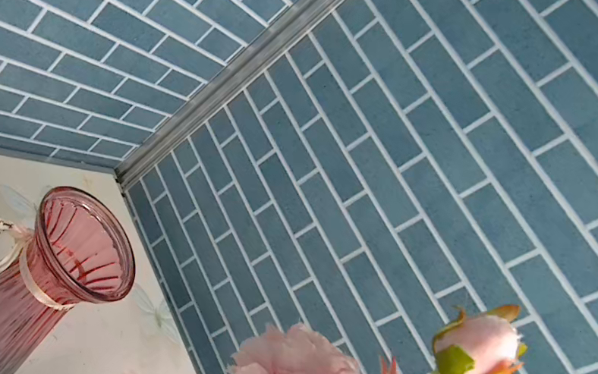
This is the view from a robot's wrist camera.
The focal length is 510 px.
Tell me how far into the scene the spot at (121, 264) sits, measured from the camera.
About 401 millimeters.
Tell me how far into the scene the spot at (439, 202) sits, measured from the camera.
About 757 millimeters.
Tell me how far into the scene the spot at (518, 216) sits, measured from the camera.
About 726 millimeters.
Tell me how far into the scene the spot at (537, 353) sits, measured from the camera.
About 705 millimeters.
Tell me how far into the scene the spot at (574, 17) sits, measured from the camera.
About 727 millimeters.
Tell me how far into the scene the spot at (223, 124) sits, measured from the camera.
About 880 millimeters.
